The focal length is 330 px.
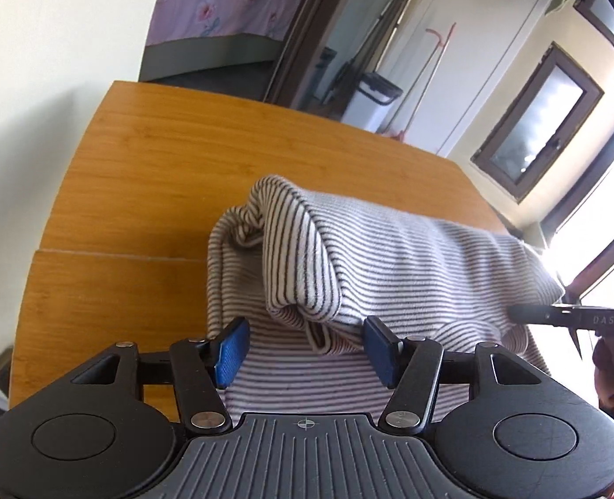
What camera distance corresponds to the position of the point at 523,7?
113.9cm

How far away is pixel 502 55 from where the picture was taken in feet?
4.491

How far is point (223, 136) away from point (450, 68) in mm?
1748

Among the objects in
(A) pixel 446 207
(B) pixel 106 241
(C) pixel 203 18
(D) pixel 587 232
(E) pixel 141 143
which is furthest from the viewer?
(D) pixel 587 232

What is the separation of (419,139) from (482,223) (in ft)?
5.139

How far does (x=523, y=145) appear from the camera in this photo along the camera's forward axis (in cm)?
164.0

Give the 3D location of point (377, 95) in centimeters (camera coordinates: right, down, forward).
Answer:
(33.3, -71.7, 140.9)

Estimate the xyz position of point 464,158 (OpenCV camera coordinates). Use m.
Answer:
(0.979, -0.562, 1.846)

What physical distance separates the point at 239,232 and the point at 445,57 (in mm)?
1875

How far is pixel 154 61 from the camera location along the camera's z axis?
3.758 ft

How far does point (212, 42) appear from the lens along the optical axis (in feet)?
4.442

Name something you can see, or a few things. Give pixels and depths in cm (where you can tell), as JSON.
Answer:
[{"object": "window", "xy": [533, 117]}, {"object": "wooden table", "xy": [136, 174], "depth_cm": 23.8}]

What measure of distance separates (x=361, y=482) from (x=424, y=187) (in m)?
0.441

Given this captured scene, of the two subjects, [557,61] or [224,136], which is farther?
[557,61]

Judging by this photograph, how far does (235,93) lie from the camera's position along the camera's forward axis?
148.5cm

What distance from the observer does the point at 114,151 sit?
244 millimetres

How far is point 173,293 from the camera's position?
0.189 m

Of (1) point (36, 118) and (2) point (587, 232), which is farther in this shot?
(2) point (587, 232)
